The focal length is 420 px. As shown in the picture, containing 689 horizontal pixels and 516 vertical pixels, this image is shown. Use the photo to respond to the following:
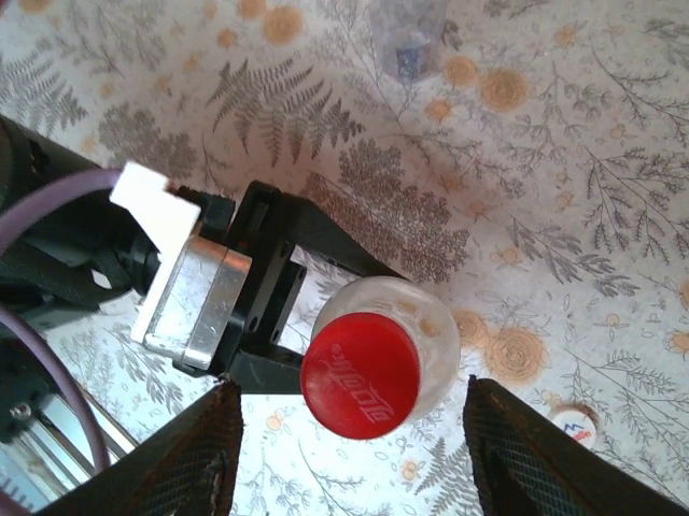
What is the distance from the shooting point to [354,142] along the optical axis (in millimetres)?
371

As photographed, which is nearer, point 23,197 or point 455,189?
point 23,197

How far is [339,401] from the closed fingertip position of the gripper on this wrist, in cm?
0.5

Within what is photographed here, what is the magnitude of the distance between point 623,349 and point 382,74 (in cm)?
30.0

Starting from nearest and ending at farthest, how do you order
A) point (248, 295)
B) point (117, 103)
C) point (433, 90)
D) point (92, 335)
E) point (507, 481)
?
point (507, 481) → point (248, 295) → point (433, 90) → point (92, 335) → point (117, 103)

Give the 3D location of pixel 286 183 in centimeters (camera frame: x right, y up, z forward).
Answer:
(-5.3, 7.1, 37.7)

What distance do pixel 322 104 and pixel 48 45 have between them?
1.041 ft

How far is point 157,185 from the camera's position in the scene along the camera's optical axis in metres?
0.146

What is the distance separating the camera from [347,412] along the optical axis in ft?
0.326

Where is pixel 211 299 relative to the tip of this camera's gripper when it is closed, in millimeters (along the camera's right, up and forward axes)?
(-49, 19, 50)

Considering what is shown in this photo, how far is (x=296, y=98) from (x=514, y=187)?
20.9 centimetres

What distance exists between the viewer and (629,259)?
12.58 inches

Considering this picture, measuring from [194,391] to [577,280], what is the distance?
0.333 metres

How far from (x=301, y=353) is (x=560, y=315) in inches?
8.23

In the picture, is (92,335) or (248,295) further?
(92,335)

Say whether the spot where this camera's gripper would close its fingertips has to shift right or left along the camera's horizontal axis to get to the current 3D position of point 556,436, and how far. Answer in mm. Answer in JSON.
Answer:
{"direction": "right", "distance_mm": 31}

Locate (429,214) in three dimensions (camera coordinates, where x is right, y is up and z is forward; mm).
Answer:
(69, 40, 351)

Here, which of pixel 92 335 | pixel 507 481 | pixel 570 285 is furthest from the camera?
pixel 92 335

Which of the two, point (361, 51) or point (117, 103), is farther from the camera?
point (117, 103)

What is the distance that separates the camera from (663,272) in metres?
0.314

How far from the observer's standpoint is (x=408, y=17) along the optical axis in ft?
1.201

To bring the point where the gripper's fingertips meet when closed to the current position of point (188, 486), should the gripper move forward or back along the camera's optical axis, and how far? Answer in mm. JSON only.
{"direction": "back", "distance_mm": 27}

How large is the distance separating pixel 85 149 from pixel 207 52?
0.518ft

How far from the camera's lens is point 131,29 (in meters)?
0.429

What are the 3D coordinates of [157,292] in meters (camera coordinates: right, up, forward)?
(-0.065, -0.011, 0.144)

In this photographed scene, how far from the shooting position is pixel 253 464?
0.350m

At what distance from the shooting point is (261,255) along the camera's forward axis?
0.208 metres
